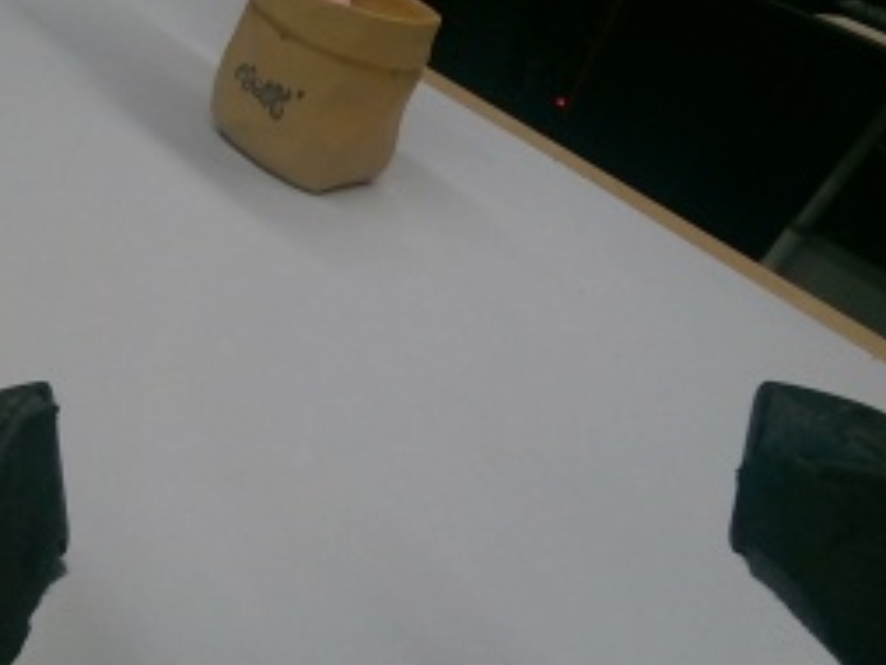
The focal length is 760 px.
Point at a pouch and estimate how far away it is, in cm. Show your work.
Pixel: (323, 71)
Edge pixels: (233, 35), (411, 97)
Size in the image = sqrt((411 - 233)^2 + (97 - 35)^2) = 188 px
Actual size: about 7.9 cm
Depth = focal length * actual size / size in the image = 760 * 7.9 / 188 = 31.9 cm
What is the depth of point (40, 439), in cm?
8.4
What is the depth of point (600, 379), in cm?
27.9
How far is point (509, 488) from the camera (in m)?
0.218
